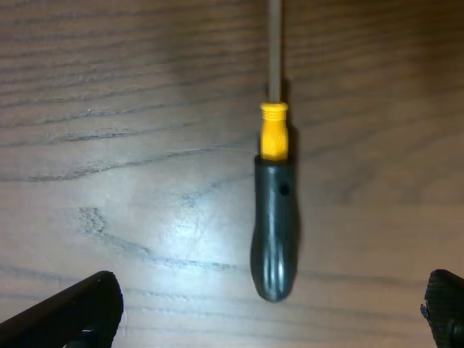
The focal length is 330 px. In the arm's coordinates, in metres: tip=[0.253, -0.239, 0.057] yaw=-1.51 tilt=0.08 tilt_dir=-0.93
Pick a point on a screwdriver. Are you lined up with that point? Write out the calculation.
Screwdriver: pixel (275, 236)
Going straight down, the gripper lands at: (259, 211)
Offset right in the picture ≈ 0.007 m
Offset up in the picture ≈ -0.011 m
Picture right, in the arm's axes = (cos(yaw), sin(yaw)) = (cos(-1.51), sin(-1.51)) = (0.061, -0.998)
Picture up, in the arm's axes = (-sin(yaw), cos(yaw)) = (0.998, 0.061)
Move = offset right · picture right + offset up · picture up = 0.007 · (0.061, -0.998) + (-0.011) · (0.998, 0.061) = (-0.011, -0.008) m
Goal = tip + move = (0.253, -0.239) + (-0.011, -0.008) = (0.242, -0.247) m
Length of the move = √((-0.011)² + (-0.008)²) = 0.014 m
Lined up (within 0.02 m)? 0.014 < 0.02, so yes
